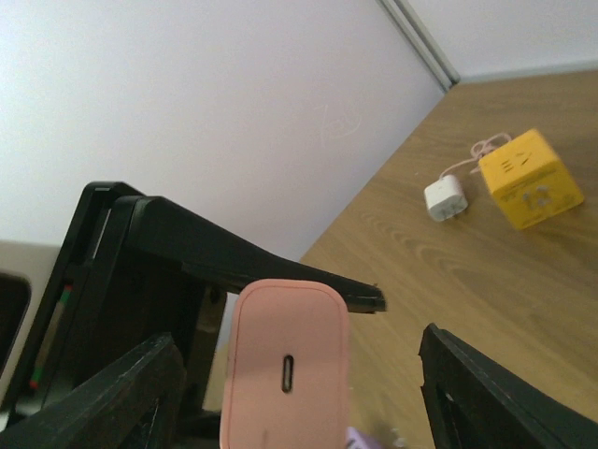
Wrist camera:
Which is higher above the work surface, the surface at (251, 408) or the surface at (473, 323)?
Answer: The surface at (251, 408)
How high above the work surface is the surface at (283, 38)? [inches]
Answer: 10.4 in
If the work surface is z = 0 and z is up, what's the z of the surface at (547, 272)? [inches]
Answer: 0.0 in
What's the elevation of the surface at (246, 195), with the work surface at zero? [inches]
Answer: 5.4 in
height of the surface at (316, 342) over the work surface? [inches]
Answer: 9.5 in
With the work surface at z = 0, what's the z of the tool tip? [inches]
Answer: 9.3 in
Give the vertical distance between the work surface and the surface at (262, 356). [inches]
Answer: 9.9 in
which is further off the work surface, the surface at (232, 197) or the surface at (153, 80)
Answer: The surface at (153, 80)
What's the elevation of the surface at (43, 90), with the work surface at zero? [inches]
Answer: 18.3 in
